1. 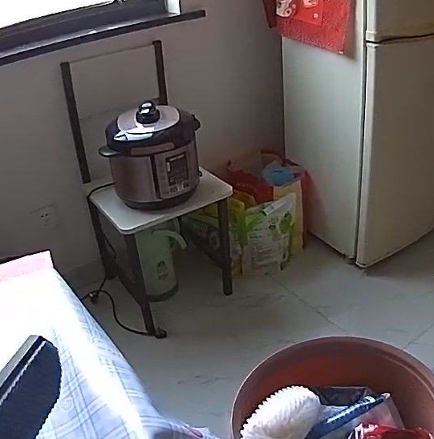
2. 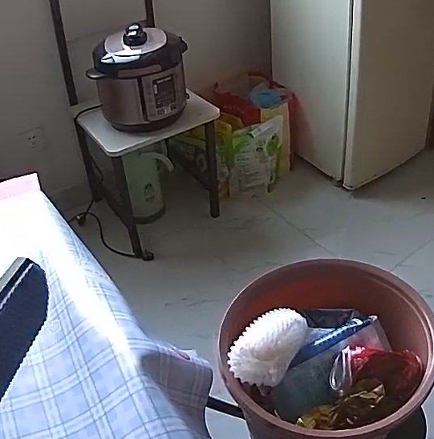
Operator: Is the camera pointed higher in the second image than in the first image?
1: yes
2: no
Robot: 2
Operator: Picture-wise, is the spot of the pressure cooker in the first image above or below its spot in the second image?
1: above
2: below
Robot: 2
